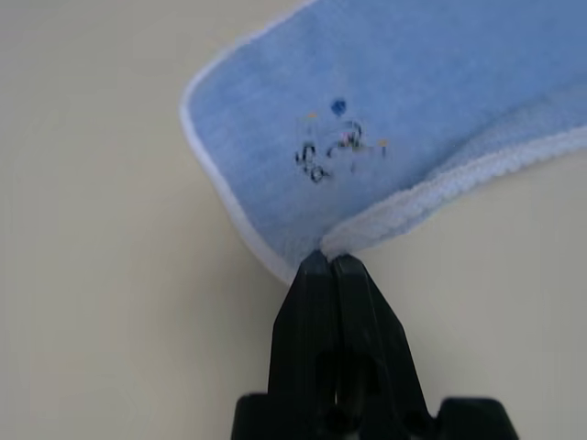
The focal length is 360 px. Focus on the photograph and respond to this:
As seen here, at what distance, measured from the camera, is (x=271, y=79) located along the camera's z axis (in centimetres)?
20.1

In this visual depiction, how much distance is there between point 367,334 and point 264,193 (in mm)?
117

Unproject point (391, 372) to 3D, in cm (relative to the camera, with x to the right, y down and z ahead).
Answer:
(1.9, 3.0, 7.2)

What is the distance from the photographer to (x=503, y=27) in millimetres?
183

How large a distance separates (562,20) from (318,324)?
204 millimetres

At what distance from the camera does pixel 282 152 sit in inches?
7.37

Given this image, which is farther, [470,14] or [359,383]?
[470,14]

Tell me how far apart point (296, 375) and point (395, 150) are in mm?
130

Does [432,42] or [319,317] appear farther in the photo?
[432,42]

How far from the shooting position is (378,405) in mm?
63

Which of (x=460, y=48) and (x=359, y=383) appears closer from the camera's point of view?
(x=359, y=383)

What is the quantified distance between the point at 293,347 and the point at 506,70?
6.90 inches

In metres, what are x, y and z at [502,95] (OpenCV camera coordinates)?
(0.099, -0.061, 0.171)

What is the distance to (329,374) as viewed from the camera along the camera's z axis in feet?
0.261

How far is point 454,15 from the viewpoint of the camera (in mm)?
187

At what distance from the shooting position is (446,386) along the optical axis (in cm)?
17.8

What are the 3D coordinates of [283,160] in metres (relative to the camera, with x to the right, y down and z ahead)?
(-0.005, -0.032, 0.186)

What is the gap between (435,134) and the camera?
0.170 m

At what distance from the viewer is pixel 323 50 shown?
196mm

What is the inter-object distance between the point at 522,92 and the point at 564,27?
0.045 metres
